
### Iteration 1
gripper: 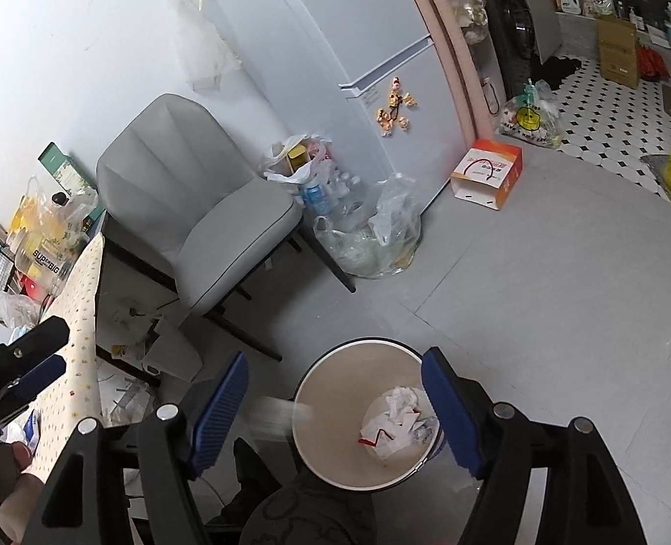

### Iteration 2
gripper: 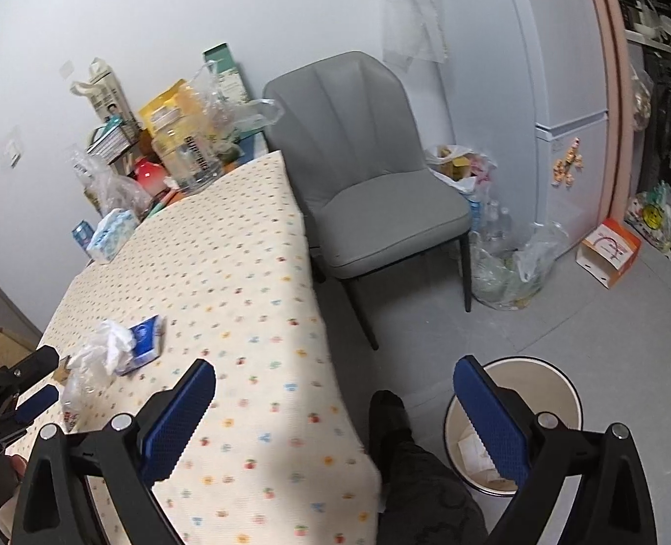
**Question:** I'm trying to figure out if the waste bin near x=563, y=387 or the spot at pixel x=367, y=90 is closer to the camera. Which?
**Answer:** waste bin near x=563, y=387

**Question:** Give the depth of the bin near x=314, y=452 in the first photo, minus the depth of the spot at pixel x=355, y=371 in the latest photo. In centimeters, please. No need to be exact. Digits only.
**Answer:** -59

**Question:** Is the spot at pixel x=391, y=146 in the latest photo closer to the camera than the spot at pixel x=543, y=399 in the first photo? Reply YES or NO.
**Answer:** NO.

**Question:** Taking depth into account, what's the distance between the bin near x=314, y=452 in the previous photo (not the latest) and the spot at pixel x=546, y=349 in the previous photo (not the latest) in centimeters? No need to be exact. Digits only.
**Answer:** 66

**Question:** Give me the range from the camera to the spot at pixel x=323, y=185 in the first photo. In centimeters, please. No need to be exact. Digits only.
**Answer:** 101

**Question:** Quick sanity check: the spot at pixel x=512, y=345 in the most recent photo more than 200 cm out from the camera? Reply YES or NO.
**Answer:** NO.

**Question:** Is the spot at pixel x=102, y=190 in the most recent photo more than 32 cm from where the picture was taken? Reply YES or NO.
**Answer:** YES.

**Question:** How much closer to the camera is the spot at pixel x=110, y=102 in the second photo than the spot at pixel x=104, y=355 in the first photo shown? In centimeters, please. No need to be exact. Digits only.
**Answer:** 36

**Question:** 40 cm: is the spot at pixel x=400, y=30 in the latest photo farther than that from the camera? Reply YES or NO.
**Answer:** YES.

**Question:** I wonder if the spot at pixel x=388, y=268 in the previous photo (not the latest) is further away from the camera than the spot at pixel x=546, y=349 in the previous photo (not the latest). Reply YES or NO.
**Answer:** YES.

